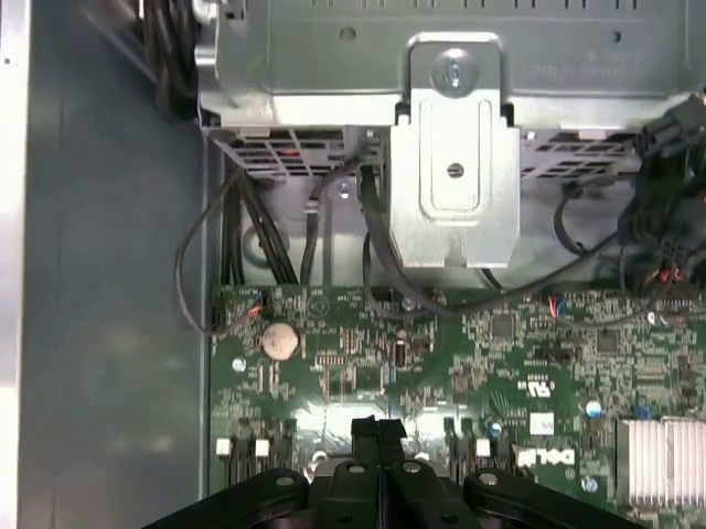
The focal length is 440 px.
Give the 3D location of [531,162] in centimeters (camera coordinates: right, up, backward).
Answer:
(8.9, 5.3, -21.6)

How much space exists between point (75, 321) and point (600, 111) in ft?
0.65

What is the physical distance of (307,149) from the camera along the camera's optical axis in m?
0.20

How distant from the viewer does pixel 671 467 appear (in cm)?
23.1

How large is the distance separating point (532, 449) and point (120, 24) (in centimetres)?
27.5

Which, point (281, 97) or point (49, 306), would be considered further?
point (281, 97)

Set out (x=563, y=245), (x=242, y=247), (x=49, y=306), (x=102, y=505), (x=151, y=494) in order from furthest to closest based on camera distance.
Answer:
(x=242, y=247) → (x=563, y=245) → (x=151, y=494) → (x=102, y=505) → (x=49, y=306)

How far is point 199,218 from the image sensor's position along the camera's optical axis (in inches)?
8.62

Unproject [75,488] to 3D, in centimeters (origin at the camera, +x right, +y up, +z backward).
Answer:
(-8.4, -6.6, -13.1)

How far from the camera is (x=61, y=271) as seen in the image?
124mm

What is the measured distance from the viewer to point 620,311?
242 millimetres

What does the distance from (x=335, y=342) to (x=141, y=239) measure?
0.381 feet

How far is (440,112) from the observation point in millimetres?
163

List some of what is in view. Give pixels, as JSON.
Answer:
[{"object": "black cables", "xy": [260, 219]}]

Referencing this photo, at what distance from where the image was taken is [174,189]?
0.20 m

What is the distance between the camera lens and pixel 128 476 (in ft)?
0.54

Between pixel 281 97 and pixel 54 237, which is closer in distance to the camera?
pixel 54 237

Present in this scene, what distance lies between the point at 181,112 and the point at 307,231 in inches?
4.00
